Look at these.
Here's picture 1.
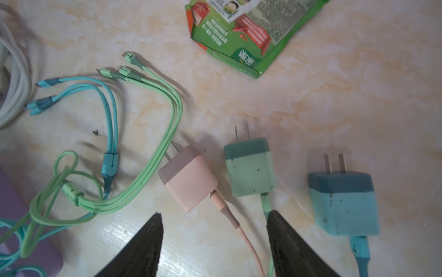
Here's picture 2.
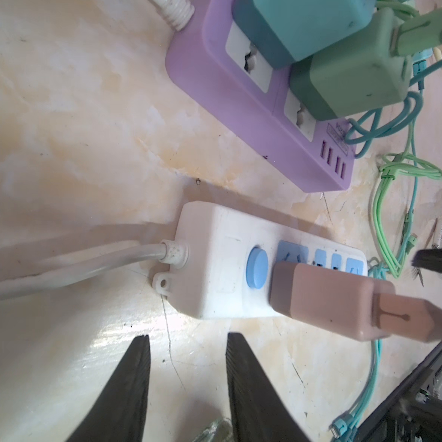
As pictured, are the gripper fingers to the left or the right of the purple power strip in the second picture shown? left
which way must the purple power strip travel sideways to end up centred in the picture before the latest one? right
